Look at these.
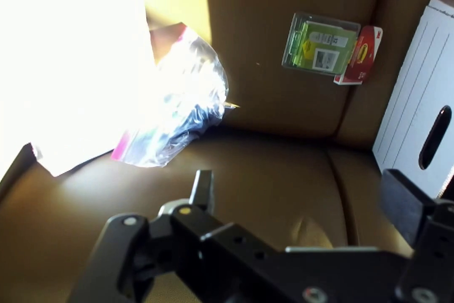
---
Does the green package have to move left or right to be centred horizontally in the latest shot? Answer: left
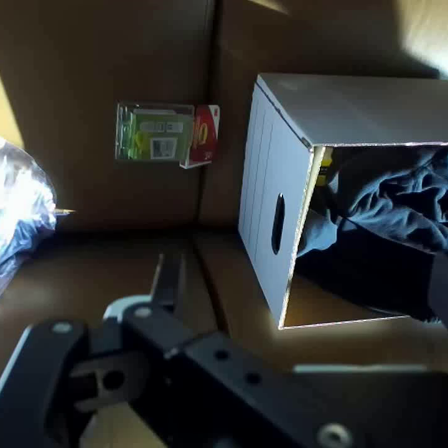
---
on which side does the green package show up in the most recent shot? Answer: left
